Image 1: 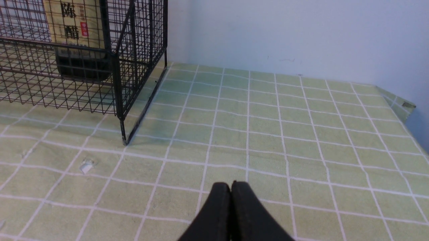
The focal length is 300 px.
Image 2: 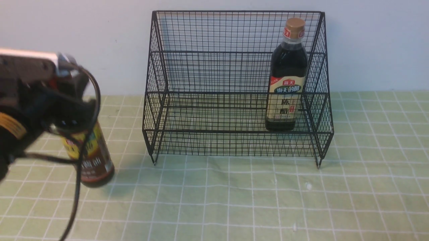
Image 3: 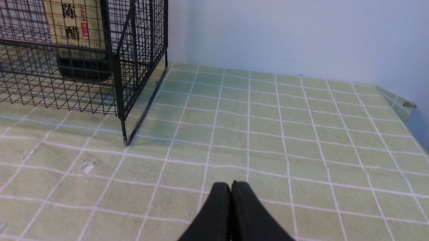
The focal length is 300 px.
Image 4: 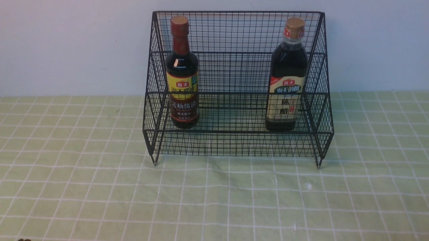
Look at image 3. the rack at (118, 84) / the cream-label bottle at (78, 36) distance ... 122mm
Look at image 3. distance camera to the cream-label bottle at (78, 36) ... 393mm
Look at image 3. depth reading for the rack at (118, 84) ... 325mm
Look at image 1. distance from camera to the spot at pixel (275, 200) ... 323mm
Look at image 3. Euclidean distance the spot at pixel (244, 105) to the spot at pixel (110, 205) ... 258mm
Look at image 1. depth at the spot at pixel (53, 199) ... 291mm
